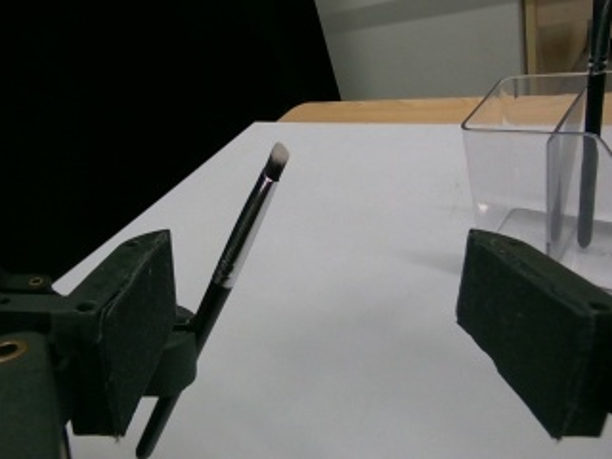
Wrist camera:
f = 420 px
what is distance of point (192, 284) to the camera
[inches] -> It's roughly 14.7 inches from the lens.
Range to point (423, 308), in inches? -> Estimated at 10.6 inches.
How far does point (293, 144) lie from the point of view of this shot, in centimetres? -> It's about 52.9 centimetres away.
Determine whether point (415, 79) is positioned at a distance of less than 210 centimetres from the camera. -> yes
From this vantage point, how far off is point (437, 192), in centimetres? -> Roughly 35.8 centimetres from the viewpoint.
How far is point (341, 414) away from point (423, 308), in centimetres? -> Approximately 8.4 centimetres.
